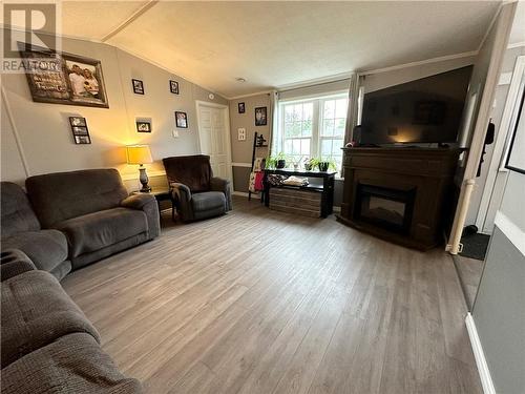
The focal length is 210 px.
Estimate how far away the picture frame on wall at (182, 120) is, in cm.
402.3
